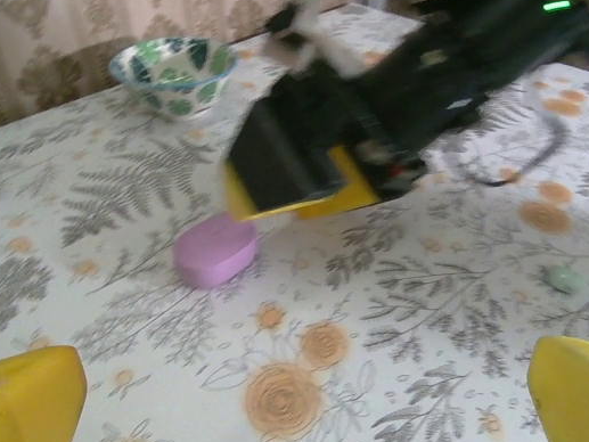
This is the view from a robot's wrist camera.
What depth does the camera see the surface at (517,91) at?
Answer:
52.6 centimeters
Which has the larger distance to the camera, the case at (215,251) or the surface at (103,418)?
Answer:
the case at (215,251)
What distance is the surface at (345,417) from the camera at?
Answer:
23.8 centimeters
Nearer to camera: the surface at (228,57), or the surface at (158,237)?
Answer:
the surface at (158,237)
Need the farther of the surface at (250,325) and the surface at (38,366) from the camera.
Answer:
the surface at (250,325)
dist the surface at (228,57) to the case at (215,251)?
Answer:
25.5 centimeters
